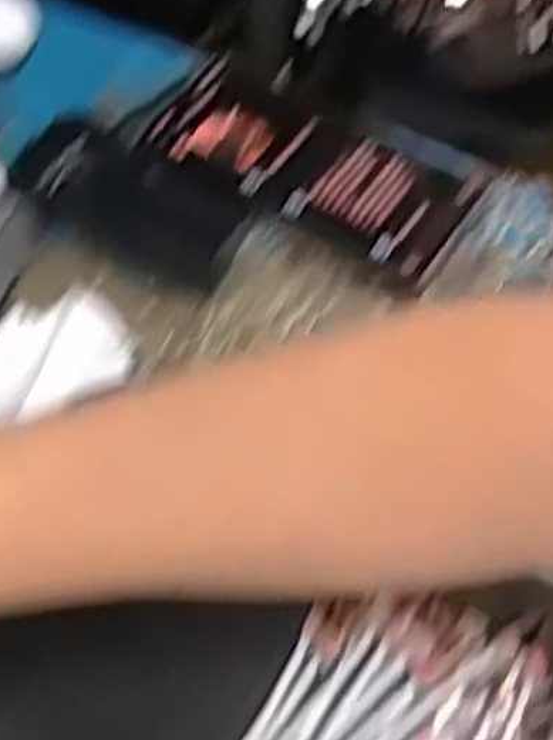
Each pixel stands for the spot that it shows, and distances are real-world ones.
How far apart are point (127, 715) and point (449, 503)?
155 millimetres

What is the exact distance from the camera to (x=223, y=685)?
15.08 inches

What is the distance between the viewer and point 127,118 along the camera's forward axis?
0.52m

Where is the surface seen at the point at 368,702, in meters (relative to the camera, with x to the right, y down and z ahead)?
(0.034, 0.120, 0.365)

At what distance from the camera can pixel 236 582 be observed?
0.33 meters

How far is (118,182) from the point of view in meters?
0.49

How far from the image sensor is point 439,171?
1.705 ft

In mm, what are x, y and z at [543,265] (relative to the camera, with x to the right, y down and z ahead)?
(127, -49, 486)

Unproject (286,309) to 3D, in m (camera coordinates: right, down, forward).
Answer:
(0.005, -0.027, 0.468)

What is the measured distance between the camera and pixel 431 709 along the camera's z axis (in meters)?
0.36

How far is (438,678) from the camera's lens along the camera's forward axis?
365 mm

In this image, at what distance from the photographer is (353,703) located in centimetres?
36.5

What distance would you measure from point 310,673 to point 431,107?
1.25m

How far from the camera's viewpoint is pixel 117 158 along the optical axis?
493 millimetres
